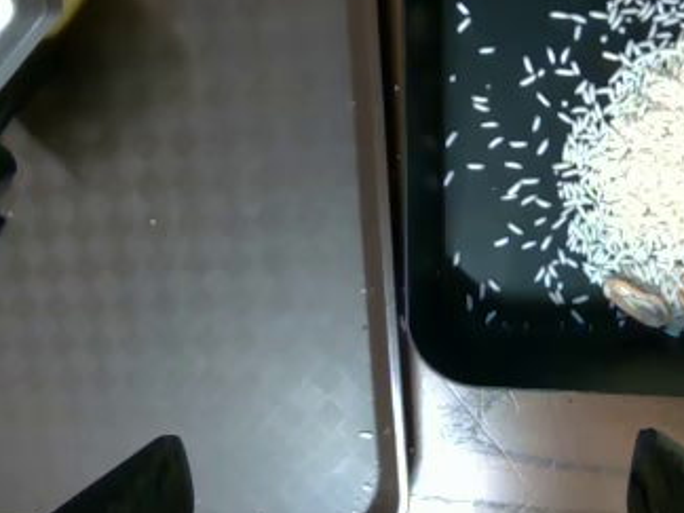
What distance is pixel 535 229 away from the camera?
265mm

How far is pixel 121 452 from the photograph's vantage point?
33.2 centimetres

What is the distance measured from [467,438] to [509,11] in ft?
0.576

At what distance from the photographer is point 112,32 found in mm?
289

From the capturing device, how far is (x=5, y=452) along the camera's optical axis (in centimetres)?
34.8

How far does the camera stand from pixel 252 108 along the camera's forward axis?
0.281 metres

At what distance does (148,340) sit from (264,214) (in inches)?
3.23

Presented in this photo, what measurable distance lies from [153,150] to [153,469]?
0.229m

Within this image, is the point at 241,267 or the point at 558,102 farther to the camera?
the point at 241,267

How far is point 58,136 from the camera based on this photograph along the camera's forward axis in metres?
0.304

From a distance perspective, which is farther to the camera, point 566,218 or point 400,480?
point 400,480

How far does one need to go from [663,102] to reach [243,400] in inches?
8.38

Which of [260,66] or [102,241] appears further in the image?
[102,241]

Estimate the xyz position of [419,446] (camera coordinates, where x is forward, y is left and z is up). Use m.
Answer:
(0.299, -0.034, -0.083)

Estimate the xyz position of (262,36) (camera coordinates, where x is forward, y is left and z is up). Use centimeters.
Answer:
(27.4, 3.1, 8.7)

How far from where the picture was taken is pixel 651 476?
3.33 inches

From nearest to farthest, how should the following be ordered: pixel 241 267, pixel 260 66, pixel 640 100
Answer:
pixel 640 100
pixel 260 66
pixel 241 267

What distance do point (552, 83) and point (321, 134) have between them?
92 mm

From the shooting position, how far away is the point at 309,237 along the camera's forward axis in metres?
0.287

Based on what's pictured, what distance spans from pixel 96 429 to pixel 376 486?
13.5cm

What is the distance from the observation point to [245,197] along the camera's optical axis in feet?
0.951

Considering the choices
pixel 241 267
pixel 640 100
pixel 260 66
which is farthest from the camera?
pixel 241 267

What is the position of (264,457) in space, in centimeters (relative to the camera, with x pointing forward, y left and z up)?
(31.4, 3.4, -9.0)
